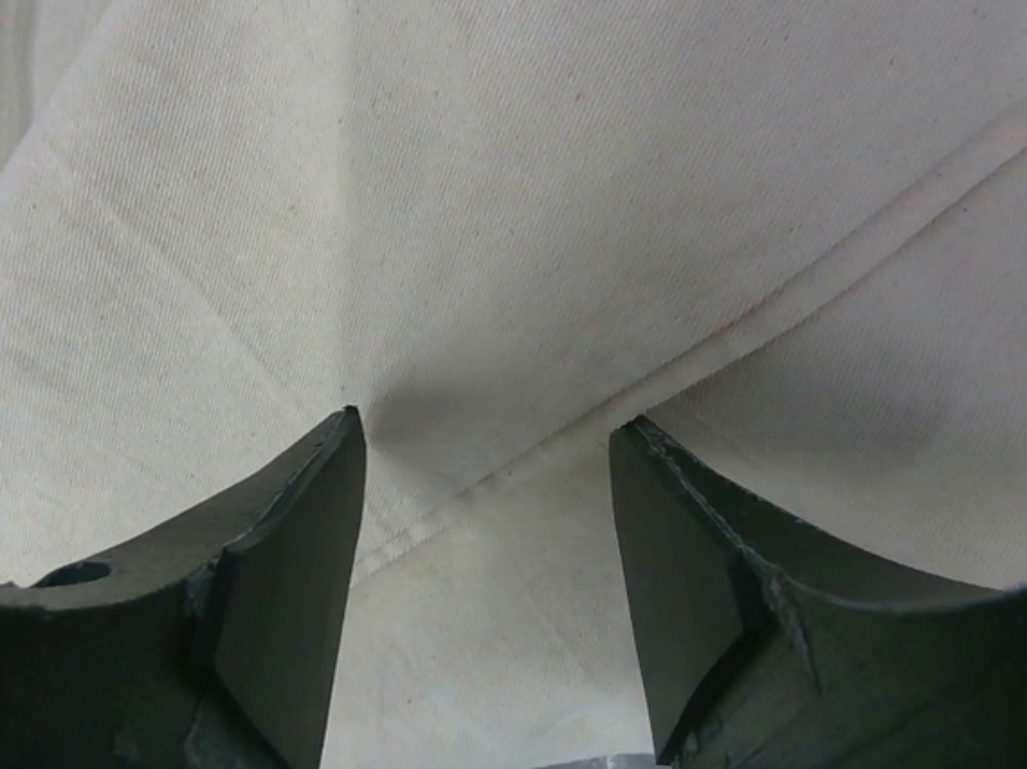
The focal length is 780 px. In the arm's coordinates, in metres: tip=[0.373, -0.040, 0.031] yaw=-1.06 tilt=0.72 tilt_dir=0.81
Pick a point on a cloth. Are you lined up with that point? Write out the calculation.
Cloth: pixel (462, 166)
Where the gripper would land if lowered straight down: (493, 417)
Gap right in the image ≈ -0.005 m
Gap up in the image ≈ 0.049 m
Image right, in the arm's axes = (cos(yaw), sin(yaw)) = (cos(-1.06), sin(-1.06)) = (0.489, -0.872)
Image up, in the arm's axes = (-sin(yaw), cos(yaw)) = (0.872, 0.489)
Move = gap right × image right + gap up × image up = -0.005 × (0.489, -0.872) + 0.049 × (0.872, 0.489) = (0.040, 0.028) m
New position = tip + move = (0.373, -0.040) + (0.040, 0.028) = (0.413, -0.012) m
Length of the move = √(0.040² + 0.028²) = 0.049 m
Lined up (within 0.02 m)? 0.049 ≥ 0.02, so no
